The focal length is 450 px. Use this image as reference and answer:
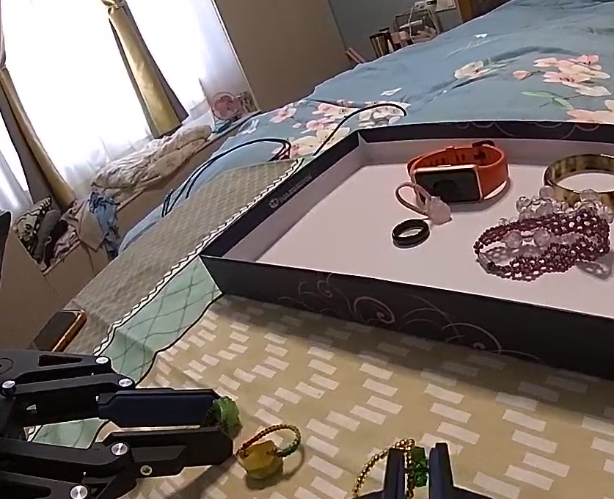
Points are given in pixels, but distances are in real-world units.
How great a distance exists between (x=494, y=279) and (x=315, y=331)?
0.309ft

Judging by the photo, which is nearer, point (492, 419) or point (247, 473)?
point (492, 419)

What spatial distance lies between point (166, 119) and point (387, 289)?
261.0 cm

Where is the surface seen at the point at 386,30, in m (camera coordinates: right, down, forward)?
(0.387, -1.327, 2.449)

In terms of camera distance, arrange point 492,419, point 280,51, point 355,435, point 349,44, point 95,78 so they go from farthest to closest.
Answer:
1. point 349,44
2. point 280,51
3. point 95,78
4. point 355,435
5. point 492,419

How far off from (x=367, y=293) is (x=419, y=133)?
0.201 meters

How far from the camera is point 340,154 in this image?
0.381 m

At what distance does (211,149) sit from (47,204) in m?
0.919

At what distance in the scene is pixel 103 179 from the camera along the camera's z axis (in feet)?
7.231

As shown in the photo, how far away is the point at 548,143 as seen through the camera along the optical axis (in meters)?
0.275

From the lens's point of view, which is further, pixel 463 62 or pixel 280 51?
pixel 280 51

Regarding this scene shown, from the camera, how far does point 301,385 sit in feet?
0.658

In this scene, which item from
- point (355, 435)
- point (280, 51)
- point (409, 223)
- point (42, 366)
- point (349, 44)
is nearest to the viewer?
point (355, 435)

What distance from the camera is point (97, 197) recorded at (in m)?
2.099

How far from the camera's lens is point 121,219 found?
6.912 feet

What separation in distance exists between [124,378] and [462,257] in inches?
7.28

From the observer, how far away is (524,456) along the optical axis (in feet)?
0.409

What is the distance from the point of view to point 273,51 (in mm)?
2569

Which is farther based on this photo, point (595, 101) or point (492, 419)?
point (595, 101)

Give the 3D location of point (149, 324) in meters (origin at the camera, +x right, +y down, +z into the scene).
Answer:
(-0.118, 0.049, 0.316)

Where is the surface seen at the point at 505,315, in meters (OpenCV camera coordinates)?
(0.071, 0.022, 0.149)

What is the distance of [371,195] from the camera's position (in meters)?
0.336

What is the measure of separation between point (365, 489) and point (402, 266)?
0.432 feet
